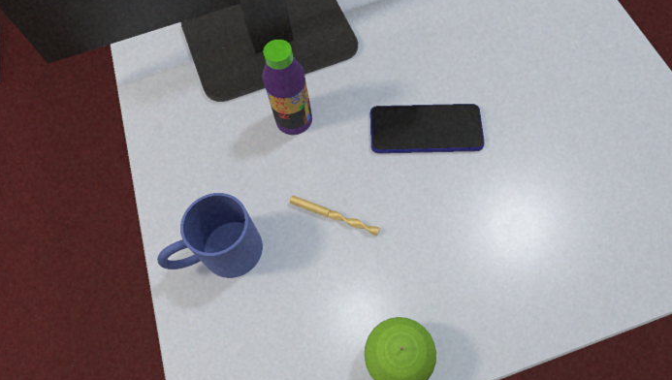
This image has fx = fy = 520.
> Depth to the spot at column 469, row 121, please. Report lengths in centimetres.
Maybe 65.2 centimeters.
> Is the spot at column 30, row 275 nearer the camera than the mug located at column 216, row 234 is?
No.
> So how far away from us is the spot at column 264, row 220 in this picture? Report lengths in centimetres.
Its depth is about 62.1 centimeters.
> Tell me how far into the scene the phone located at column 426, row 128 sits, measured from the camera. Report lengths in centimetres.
It's roughly 65.2 centimeters from the lens.
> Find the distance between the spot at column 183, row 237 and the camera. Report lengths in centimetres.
Roughly 53.2 centimeters.
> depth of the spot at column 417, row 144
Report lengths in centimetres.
Maybe 64.2 centimeters.
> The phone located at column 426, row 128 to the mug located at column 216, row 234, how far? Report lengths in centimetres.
My estimate is 28.5 centimeters.
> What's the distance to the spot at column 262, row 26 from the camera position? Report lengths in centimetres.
I'd say 67.9 centimeters.
